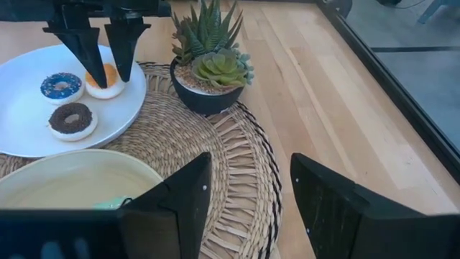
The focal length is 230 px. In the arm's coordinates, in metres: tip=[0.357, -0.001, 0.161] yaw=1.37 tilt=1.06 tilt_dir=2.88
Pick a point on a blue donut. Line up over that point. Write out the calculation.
Blue donut: at (61, 85)
Going straight down, the gripper lands at: (221, 252)
Error right in the picture ≈ -0.221 m
Error up in the picture ≈ 0.182 m
Picture right, in the arm's axes = (cos(yaw), sin(yaw)) = (cos(1.37), sin(1.37)) = (0.199, 0.980)
Picture up, in the arm's axes = (-sin(yaw), cos(yaw)) = (-0.980, 0.199)
Move = error right × picture right + error up × picture up = -0.221 × (0.199, 0.980) + 0.182 × (-0.980, 0.199) = (-0.222, -0.180) m
New position = tip + move = (0.357, -0.001) + (-0.222, -0.180) = (0.135, -0.181) m
Length of the move = √((-0.222)² + (-0.180)²) = 0.286 m
Lined up to begin with (within 0.02 m)? 0.286 ≥ 0.02, so no
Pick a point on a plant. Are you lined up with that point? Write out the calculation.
Plant: at (212, 54)
Going straight down, the gripper lands at: (221, 252)
Error right in the picture ≈ -0.027 m
Error up in the picture ≈ 0.207 m
Picture right, in the arm's axes = (cos(yaw), sin(yaw)) = (cos(1.37), sin(1.37)) = (0.199, 0.980)
Picture up, in the arm's axes = (-sin(yaw), cos(yaw)) = (-0.980, 0.199)
Move = error right × picture right + error up × picture up = -0.027 × (0.199, 0.980) + 0.207 × (-0.980, 0.199) = (-0.208, 0.015) m
New position = tip + move = (0.357, -0.001) + (-0.208, 0.015) = (0.149, 0.014) m
Length of the move = √((-0.208)² + 0.015²) = 0.209 m
Lined up (within 0.02 m)? 0.209 ≥ 0.02, so no
